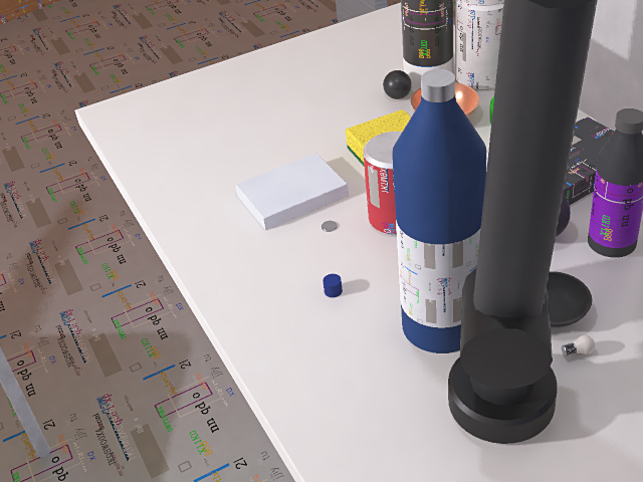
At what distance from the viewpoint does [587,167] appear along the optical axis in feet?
3.672

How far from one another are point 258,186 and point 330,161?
11.9 cm

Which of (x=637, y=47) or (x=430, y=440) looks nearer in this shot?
(x=430, y=440)

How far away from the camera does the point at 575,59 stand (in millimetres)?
610

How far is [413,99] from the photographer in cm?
127.8

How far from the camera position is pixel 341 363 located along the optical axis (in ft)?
3.140

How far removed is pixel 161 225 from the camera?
1.166 m

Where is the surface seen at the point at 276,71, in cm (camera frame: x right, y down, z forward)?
(-7.1, -27.1, 143.6)

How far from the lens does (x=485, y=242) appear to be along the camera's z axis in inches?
29.17

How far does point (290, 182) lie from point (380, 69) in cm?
33.2

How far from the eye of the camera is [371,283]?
3.428 ft

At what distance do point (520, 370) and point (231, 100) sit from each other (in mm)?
744

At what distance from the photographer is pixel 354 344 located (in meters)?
0.975

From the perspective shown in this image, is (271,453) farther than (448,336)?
Yes

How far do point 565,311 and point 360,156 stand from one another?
37.8cm

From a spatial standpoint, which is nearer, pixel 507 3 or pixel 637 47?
pixel 507 3

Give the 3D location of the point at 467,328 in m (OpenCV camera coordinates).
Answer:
(0.130, 0.078, 0.793)
